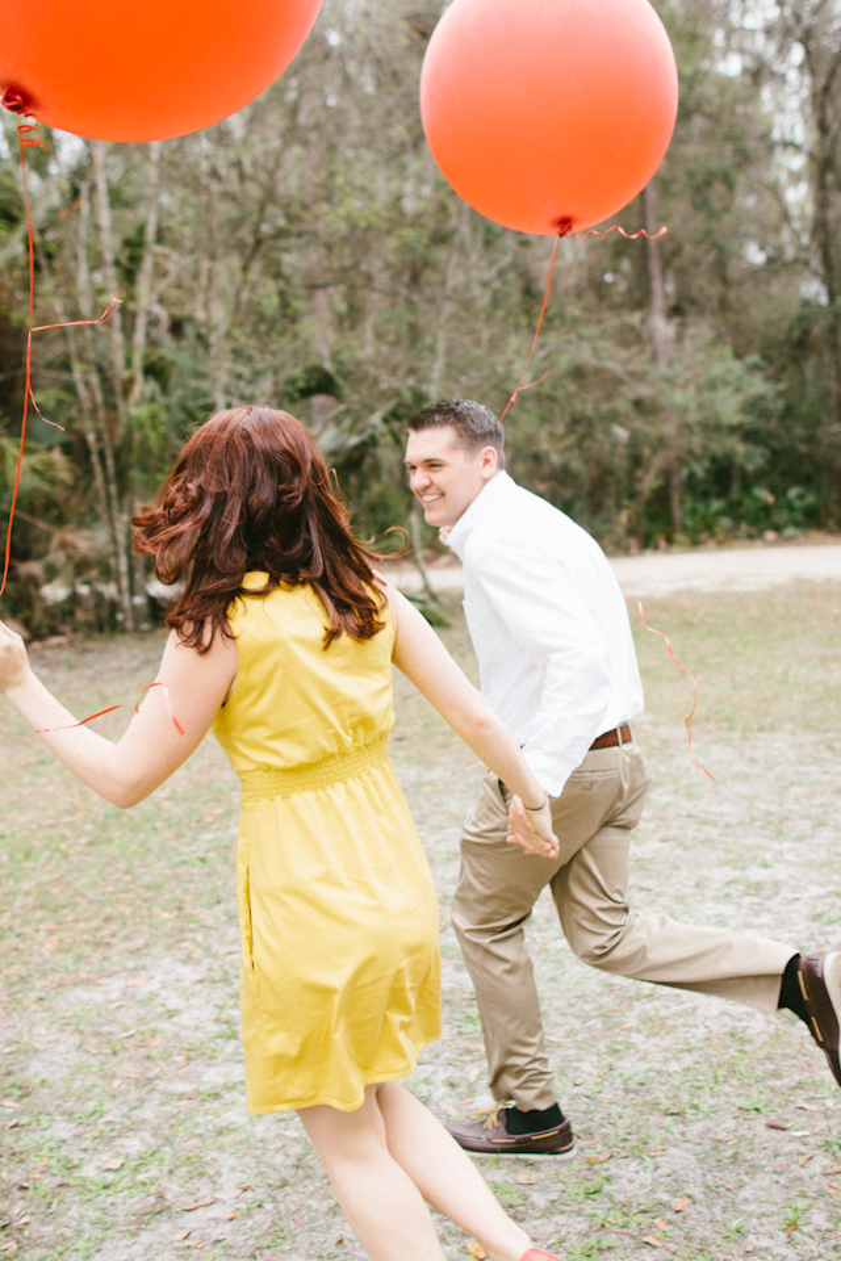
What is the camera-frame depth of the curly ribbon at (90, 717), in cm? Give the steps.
Edges: (13, 734), (184, 730)
Physical size parallel to the image plane ≈ 28.9 cm
Apparent size = √((184 − 13)² + (734 − 730)²) = 171 px
Focal length ≈ 1050 px
Depth = focal length × physical size / apparent size = 1050 × 28.9 / 171 = 177.5 cm
